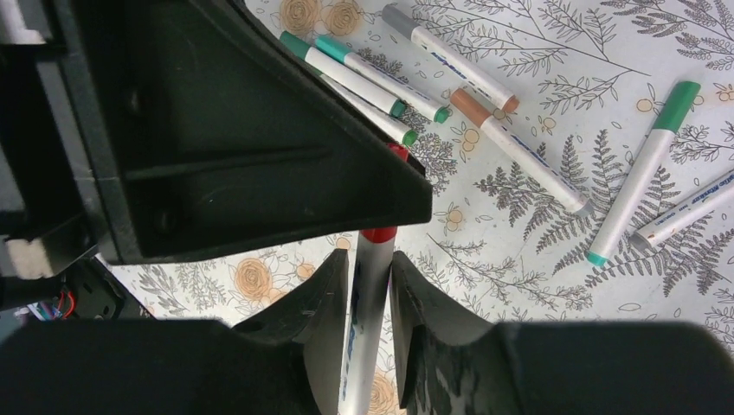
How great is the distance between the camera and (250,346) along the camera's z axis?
3.7 centimetres

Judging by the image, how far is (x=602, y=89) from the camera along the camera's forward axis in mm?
244

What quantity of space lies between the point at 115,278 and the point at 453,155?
384 mm

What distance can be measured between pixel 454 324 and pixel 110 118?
8.5cm

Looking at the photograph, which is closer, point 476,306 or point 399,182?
point 399,182

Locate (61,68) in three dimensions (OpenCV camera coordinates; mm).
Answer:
(-61, -28, 73)

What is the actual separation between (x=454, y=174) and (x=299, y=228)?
19.6cm

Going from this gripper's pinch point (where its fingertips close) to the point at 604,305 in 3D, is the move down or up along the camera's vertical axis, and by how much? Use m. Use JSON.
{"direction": "down", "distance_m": 0.045}

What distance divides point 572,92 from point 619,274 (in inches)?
4.95

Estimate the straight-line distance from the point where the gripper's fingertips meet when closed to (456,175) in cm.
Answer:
15.1

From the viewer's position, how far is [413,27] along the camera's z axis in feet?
0.92

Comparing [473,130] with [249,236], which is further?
[473,130]

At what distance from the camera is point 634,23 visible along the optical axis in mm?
236

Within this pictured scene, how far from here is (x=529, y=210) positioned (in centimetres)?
26.4

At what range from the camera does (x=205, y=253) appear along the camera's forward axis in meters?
0.10

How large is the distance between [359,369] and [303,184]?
2.88 inches

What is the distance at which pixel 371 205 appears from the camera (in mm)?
108

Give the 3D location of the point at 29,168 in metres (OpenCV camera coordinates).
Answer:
(-0.072, -0.009, 0.078)

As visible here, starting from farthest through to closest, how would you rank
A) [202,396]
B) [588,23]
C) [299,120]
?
[588,23], [299,120], [202,396]

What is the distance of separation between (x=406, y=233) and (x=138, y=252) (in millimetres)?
221

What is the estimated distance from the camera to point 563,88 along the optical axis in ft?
0.82

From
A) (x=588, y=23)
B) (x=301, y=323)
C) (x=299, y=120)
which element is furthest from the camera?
(x=588, y=23)

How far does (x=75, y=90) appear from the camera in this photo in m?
0.07

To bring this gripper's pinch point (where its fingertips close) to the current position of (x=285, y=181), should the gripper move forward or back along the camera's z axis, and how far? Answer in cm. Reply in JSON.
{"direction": "back", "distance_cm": 4.7}

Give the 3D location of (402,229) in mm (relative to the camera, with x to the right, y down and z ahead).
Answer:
(25, 14, 295)

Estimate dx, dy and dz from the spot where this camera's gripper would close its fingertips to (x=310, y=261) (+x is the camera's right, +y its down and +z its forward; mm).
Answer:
(-51, 25, 175)

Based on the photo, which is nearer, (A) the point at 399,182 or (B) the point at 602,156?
(A) the point at 399,182
